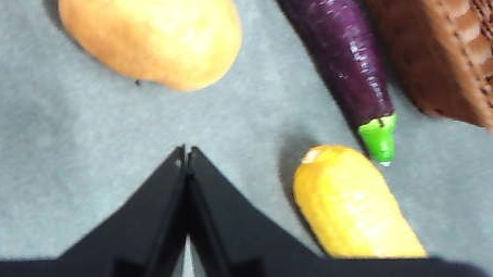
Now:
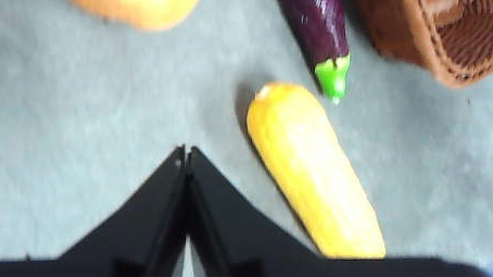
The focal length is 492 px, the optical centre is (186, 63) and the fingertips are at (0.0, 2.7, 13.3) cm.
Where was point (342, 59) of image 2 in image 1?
[388, 116]
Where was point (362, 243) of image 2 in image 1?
out of view
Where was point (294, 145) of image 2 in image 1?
[352, 213]
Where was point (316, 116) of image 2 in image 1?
[373, 181]
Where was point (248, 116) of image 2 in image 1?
[294, 184]
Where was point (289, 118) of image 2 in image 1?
[343, 184]
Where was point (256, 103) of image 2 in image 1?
[303, 169]
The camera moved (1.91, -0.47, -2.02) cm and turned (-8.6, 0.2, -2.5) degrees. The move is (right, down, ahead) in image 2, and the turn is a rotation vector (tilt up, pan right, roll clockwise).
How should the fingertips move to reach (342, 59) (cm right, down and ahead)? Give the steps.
Match in image 1: (388, 116)
Lens distortion: small
Without the rotation = (388, 116) rotated by (8.6, -0.2, 2.5) degrees = (384, 51)
Disparity in x = 384 - 342 = 42 px
Pixels from centre = 384 - 186 = 198 px
Depth = (focal length · move right - pixels from centre · move ahead) / disparity = (492 · 1.91 - 198 · (-2.02)) / 42 = (939.72 - (-399.96)) / 42 = 1339.68 / 42 = 31.9 cm
Right of the camera = (x - centre x) · depth / focal length = (342 - 186) · 31.9 / 492 = 10.1 cm
Down from the camera = (y - centre y) · depth / focal length = (59 - 63) · 31.9 / 492 = -0.3 cm
Offset = (right, down, depth) - fingertips = (10.1, -0.3, 31.9) - (0.0, 2.7, 13.3) = (10.1, -3.0, 18.6) cm
Between the fingers? no
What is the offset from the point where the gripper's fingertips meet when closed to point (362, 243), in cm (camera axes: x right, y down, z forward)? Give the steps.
Match in image 1: out of view, so can't triangulate
Depth ≈ 28.6 cm
Right of the camera = (x - centre x) · depth / focal length = (362 - 186) · 28.6 / 492 = 10.2 cm
Down from the camera = (y - centre y) · depth / focal length = (243 - 63) · 28.6 / 492 = 10.5 cm
Offset = (right, down, depth) - fingertips = (10.2, 10.5, 28.6) - (0.0, 2.7, 13.3) = (10.2, 7.8, 15.3) cm
Between the fingers? no
